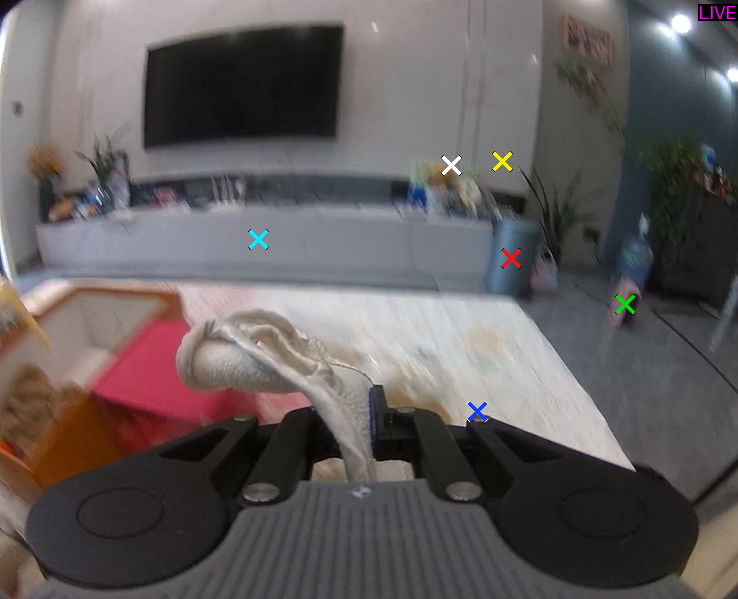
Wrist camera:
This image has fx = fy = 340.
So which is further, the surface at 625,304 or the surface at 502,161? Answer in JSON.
{"answer": "surface at 502,161"}

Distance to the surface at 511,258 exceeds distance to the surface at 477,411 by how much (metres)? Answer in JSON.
{"answer_m": 1.21}

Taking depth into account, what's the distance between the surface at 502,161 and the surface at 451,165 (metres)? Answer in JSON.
{"answer_m": 0.32}

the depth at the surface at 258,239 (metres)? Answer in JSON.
{"answer_m": 1.74}

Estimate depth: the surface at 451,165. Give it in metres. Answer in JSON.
{"answer_m": 1.80}

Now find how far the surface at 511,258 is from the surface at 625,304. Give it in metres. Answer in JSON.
{"answer_m": 0.68}

